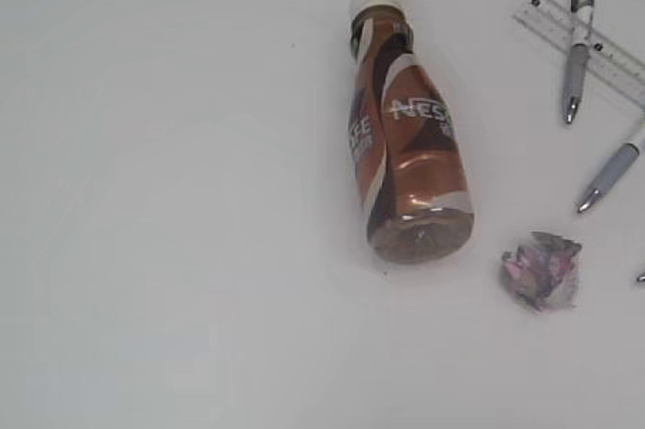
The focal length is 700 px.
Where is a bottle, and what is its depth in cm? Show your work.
Position in the image: (411, 178)
Opposite edges: (350, 137), (449, 118)
Size in the image = sqrt((449 - 350)**2 + (137 - 118)**2) = 101 px
True size ~ 5.3 cm
Distance from the camera = focal length * true size / size in the image = 700 * 5.3 / 101 = 36.7 cm
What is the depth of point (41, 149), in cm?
39.8
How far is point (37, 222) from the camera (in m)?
0.383
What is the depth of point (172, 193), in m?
0.395
